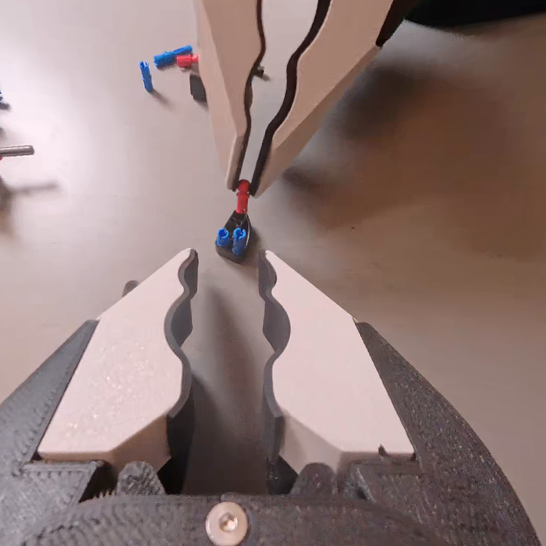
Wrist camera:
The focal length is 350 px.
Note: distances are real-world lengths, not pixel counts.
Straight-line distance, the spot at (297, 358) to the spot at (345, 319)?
2.1 cm
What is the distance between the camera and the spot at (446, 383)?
15.9 cm
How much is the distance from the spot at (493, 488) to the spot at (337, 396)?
2.9 cm
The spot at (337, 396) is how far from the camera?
7.5 cm
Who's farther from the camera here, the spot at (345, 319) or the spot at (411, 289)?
The spot at (411, 289)
